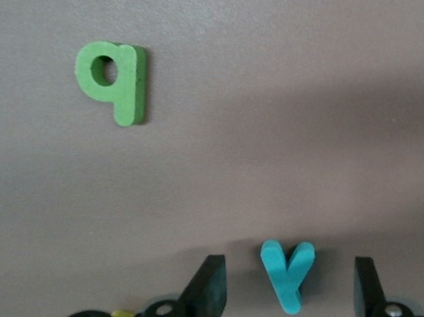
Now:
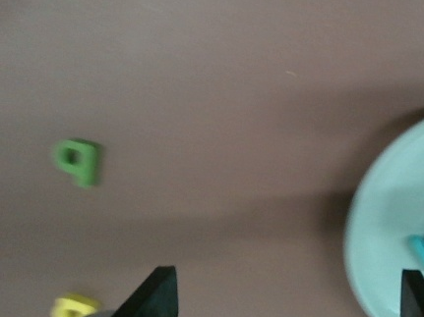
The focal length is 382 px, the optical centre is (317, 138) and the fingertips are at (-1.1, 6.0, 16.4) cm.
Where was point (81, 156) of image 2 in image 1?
[121, 68]
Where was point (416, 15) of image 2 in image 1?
out of view
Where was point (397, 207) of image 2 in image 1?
out of view
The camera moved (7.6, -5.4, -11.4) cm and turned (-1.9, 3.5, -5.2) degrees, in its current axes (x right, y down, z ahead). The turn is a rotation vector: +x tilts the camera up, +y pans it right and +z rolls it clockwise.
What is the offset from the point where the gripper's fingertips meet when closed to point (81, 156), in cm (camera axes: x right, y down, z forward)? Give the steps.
Match in image 1: (121, 68)
Lens distortion: small
With the camera's turn undone = (121, 68) rotated by (1.9, -3.5, 5.2) degrees = (97, 33)
Parallax in y = 33 - 156 = -123 px
Pixels from centre = 33 - 138 = -105 px
Depth = (focal length × move down - pixels from centre × move ahead) / parallax = (382 × (-5.4) - (-105) × (-11.4)) / (-123) = (-2062.8 - 1197) / (-123) = -3259.8 / (-123) = 26.5 cm
Right of the camera = (x - centre x) × depth / focal length = (81 - 317) × 26.5 / 382 = -16.4 cm
Down from the camera = (y - centre y) × depth / focal length = (156 - 138) × 26.5 / 382 = 1.2 cm
From the fingertips = (right, down, depth) - fingertips = (-16.4, 1.2, 26.5) - (-1.1, 6.0, 16.4) = (-15.3, -4.8, 10.1) cm
Between the fingers? no
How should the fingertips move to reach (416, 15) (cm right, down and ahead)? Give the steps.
Match in image 1: out of view, so can't triangulate
Estimated depth ≈ 25.3 cm
Right of the camera ≈ 6.6 cm
Down from the camera ≈ -8.3 cm
From the fingertips = (right, down, depth) - fingertips = (6.6, -8.3, 25.3) - (-1.1, 6.0, 16.4) = (7.7, -14.3, 8.9) cm
Between the fingers? no
